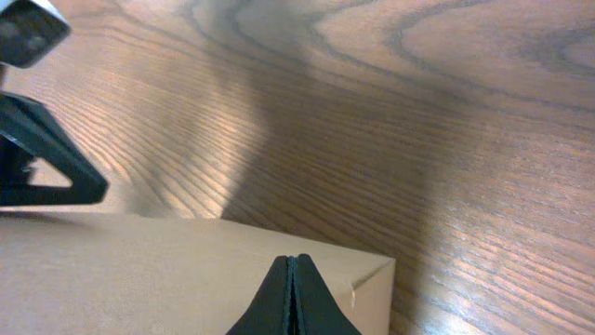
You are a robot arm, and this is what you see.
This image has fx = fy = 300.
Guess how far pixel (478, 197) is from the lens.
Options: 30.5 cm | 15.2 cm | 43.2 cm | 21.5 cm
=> 21.5 cm
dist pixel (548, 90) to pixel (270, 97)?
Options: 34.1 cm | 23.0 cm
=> 23.0 cm
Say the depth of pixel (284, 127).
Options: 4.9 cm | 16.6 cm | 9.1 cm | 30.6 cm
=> 30.6 cm
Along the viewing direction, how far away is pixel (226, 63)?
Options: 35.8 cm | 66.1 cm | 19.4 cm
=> 35.8 cm
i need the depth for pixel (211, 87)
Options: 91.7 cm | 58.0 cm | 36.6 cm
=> 36.6 cm
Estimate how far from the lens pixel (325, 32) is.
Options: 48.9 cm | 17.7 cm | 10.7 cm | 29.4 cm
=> 29.4 cm
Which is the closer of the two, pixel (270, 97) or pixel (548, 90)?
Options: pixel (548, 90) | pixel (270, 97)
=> pixel (548, 90)
